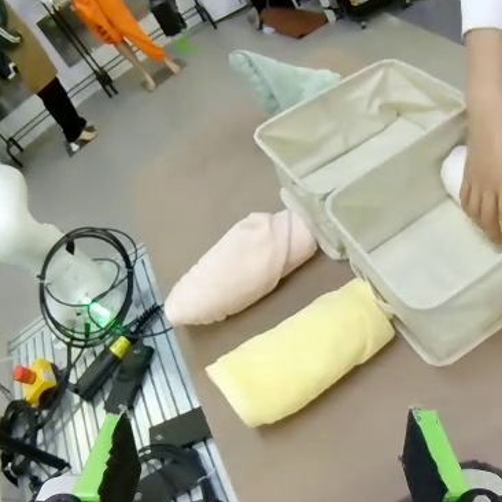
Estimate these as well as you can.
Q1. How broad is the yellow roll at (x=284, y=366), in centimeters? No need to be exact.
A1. 10 cm

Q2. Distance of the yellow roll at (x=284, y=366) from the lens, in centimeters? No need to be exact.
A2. 57 cm

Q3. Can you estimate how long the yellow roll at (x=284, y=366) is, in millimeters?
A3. 210 mm

